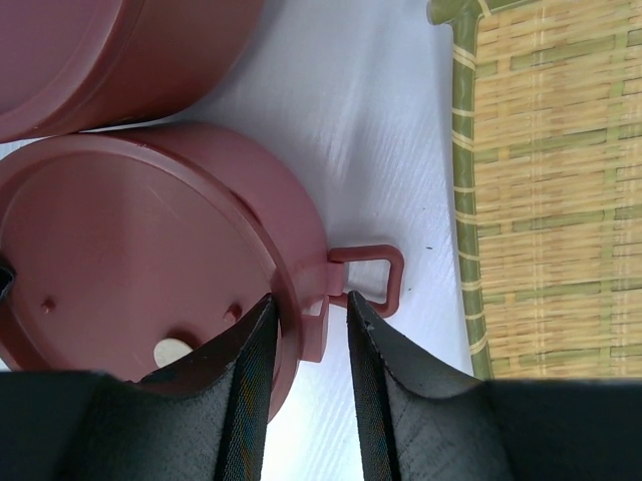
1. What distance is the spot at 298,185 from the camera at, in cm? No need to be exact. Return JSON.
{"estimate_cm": 19}
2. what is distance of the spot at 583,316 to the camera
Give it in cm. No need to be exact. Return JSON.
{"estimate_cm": 18}
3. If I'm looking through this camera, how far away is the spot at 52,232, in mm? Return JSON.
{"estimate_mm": 164}
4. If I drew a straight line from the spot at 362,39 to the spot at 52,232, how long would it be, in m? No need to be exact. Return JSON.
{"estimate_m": 0.15}
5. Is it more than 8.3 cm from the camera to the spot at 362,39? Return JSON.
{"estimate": true}
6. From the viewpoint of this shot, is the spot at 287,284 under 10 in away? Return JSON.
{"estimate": true}
